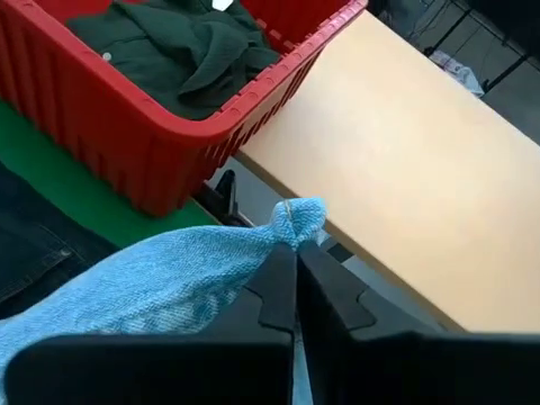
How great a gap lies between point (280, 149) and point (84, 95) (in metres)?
0.33

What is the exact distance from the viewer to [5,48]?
0.35 metres

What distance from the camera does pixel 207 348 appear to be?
0.112 ft

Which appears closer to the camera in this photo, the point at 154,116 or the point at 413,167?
the point at 154,116

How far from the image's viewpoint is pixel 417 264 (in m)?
0.60

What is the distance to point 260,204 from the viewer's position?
1.799ft

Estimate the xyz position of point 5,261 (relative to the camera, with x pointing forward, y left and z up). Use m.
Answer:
(0.324, 0.246, -0.055)

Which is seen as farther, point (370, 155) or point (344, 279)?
point (370, 155)

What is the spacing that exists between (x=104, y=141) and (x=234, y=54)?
242mm

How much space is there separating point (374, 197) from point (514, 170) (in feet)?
1.67

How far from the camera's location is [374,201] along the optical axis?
24.64 inches

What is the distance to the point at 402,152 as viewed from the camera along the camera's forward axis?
0.73m

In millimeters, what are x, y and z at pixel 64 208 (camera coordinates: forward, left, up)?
(408, 238, -7)

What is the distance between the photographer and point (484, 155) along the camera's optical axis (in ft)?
2.88

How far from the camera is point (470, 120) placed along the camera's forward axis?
93.9 cm

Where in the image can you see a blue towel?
(298, 219)

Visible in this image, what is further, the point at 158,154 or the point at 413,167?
the point at 413,167

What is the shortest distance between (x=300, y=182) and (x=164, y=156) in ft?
0.93
